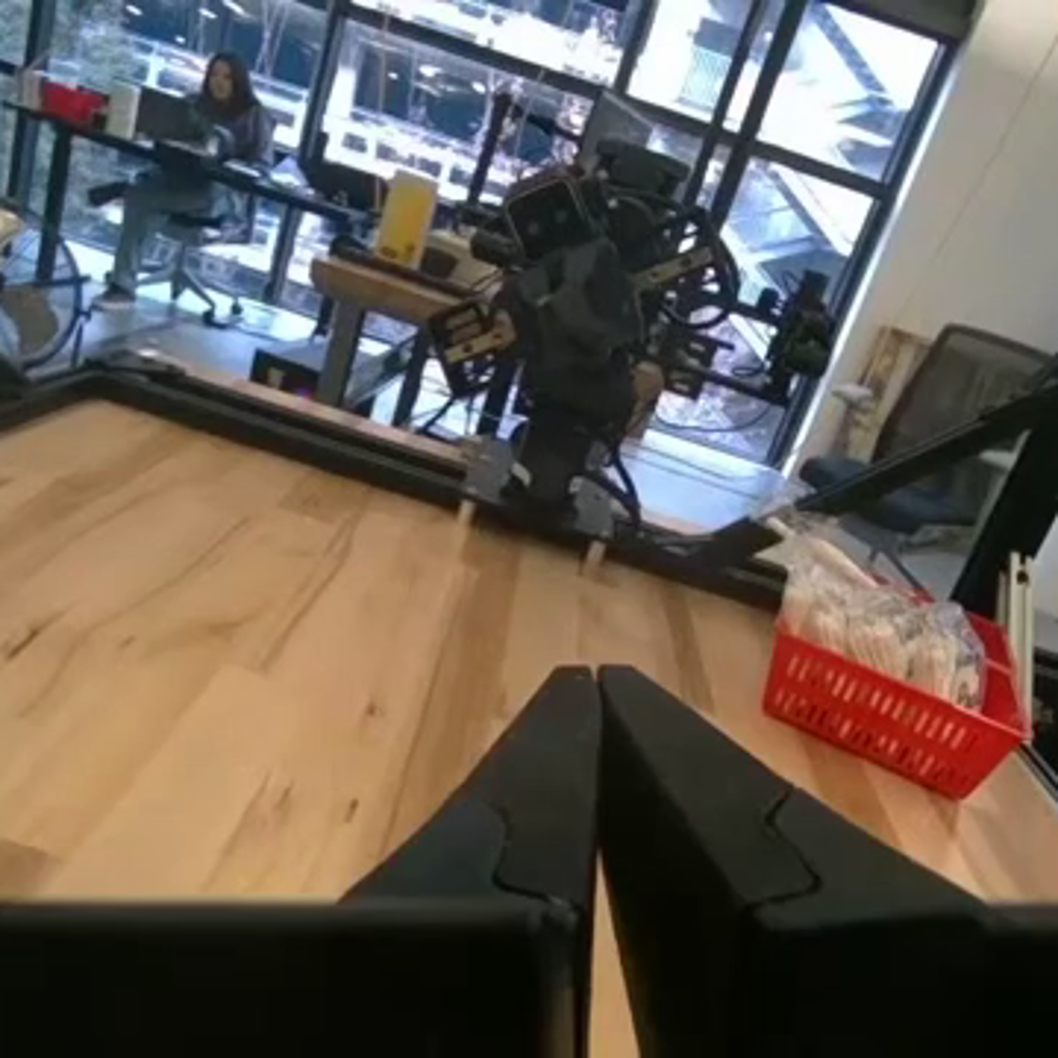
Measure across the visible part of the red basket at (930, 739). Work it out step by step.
Actual size ≈ 14.3 cm
Edge pixels: (777, 718), (1015, 703)
Size in pixels = √((1015 - 777)² + (718 - 703)²) = 238 px
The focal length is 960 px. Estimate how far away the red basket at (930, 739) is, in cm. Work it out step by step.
Distance = focal length × actual size / size in pixels = 960 × 14.3 / 238 = 57.7 cm
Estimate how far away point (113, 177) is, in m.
4.395
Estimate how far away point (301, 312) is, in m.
4.513
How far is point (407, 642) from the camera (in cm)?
53.0
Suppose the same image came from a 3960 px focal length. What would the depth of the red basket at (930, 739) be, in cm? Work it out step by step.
Distance = focal length × actual size / size in pixels = 3960 × 14.3 / 238 = 237.9 cm
